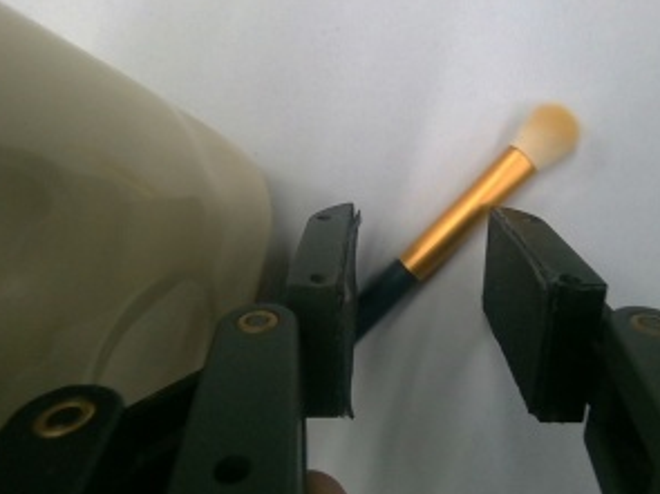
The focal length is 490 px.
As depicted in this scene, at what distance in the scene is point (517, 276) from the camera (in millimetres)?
77

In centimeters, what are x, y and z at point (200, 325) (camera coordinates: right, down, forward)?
(-2.4, 1.5, 9.3)

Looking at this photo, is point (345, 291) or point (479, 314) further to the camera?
point (479, 314)

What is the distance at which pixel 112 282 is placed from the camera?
0.07 m

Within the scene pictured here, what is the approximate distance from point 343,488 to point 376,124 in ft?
0.30

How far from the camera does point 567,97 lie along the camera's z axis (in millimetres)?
108

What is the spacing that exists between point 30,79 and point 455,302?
92mm

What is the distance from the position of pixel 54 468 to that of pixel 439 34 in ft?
0.37

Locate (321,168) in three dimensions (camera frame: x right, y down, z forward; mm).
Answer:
(-2, -20, 124)

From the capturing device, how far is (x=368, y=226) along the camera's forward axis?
12.0 cm

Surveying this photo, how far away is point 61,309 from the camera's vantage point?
58 mm

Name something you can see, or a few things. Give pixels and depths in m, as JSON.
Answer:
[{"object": "brush", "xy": [466, 213], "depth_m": 0.111}]

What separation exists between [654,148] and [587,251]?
1.08 inches

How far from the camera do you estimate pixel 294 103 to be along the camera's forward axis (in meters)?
0.13

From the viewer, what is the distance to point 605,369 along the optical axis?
0.06 meters

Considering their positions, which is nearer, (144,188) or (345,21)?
(144,188)

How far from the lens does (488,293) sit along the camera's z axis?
0.10m
